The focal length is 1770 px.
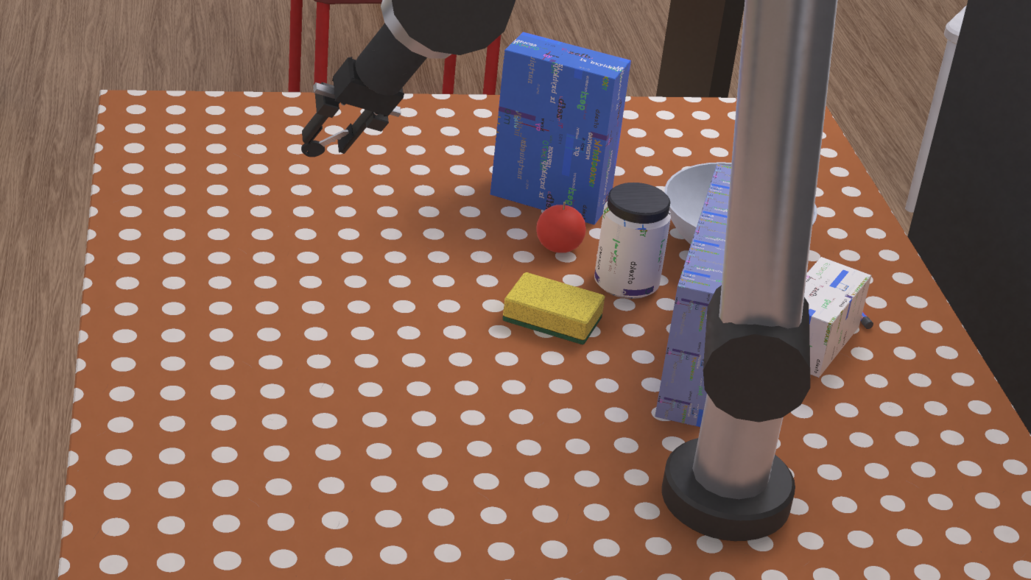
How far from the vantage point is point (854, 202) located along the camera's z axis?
237.6cm

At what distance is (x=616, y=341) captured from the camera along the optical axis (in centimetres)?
205.2

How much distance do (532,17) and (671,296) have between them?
2743 millimetres

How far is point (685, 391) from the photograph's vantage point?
1909 mm

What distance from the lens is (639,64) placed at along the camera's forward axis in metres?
4.60

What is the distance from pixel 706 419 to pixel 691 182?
589 mm

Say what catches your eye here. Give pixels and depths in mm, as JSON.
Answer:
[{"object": "key", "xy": [319, 146], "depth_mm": 1664}, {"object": "box", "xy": [692, 309], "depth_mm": 1852}]

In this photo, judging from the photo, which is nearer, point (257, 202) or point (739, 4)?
point (257, 202)

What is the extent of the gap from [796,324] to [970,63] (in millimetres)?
1041

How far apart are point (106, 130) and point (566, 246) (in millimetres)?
650

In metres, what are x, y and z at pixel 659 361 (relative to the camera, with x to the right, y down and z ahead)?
(0.165, 0.082, 2.026)

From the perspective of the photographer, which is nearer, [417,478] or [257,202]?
[417,478]

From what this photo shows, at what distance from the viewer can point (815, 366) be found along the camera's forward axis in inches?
79.66

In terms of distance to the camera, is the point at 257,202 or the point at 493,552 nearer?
the point at 493,552

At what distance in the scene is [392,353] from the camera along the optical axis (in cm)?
199.0

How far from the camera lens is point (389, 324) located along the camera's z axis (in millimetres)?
2036

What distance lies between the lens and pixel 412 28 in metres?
1.46

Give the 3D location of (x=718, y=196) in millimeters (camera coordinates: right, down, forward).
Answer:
(230, -106, 2005)
